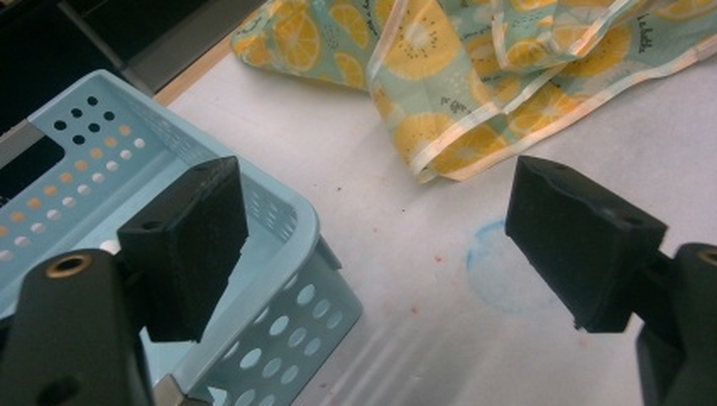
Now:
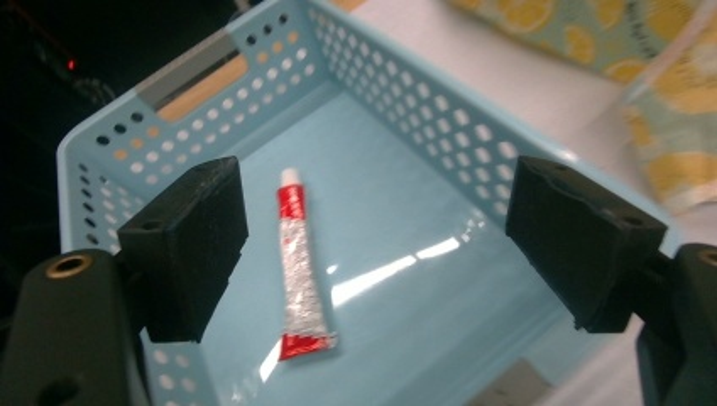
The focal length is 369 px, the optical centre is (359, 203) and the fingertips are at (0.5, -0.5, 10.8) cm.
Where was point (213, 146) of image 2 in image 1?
[47, 233]
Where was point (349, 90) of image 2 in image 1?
[178, 154]
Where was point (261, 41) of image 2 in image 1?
[72, 124]
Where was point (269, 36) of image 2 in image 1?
[81, 118]
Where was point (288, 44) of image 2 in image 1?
[106, 123]
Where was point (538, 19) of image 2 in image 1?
[312, 55]
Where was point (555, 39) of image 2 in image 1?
[331, 69]
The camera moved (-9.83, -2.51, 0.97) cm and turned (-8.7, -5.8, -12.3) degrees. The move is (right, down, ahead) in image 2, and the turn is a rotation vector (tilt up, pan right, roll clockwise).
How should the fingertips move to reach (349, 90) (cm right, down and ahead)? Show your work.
Same point in image 1: (178, 154)
Lens distortion: small
Without the rotation = (178, 154) rotated by (8.7, 5.8, 12.3) degrees = (236, 65)
Parallax in x = 236 - 349 = -113 px
Pixels from centre = 236 - 359 = -123 px
Depth = (focal length · move right - pixels from centre · move ahead) / parallax = (369 · (-9.83) - (-123) · 0.97) / (-113) = (-3627.27 - (-119.31)) / (-113) = -3507.96 / (-113) = 31.0 cm
Right of the camera = (x - centre x) · depth / focal length = (349 - 359) · 31.0 / 369 = -0.8 cm
Down from the camera = (y - centre y) · depth / focal length = (90 - 203) · 31.0 / 369 = -9.5 cm
From the fingertips = (right, down, depth) - fingertips = (-0.8, -9.5, 31.0) - (0.5, -0.5, 10.8) = (-1.3, -9.0, 20.2) cm
Between the fingers? no
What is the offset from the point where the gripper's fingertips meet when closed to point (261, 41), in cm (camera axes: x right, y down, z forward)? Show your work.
Same point in image 1: (72, 124)
Lens distortion: small
Without the rotation = (72, 124) rotated by (8.7, 5.8, 12.3) degrees = (142, 15)
Parallax in x = 142 - 261 = -119 px
Pixels from centre = 142 - 359 = -217 px
Depth = (focal length · move right - pixels from centre · move ahead) / parallax = (369 · (-9.83) - (-217) · 0.97) / (-119) = (-3627.27 - (-210.49)) / (-119) = -3416.78 / (-119) = 28.7 cm
Right of the camera = (x - centre x) · depth / focal length = (261 - 359) · 28.7 / 369 = -7.6 cm
Down from the camera = (y - centre y) · depth / focal length = (41 - 203) · 28.7 / 369 = -12.6 cm
From the fingertips = (right, down, depth) - fingertips = (-7.6, -12.6, 28.7) - (0.5, -0.5, 10.8) = (-8.1, -12.1, 17.9) cm
Between the fingers? no
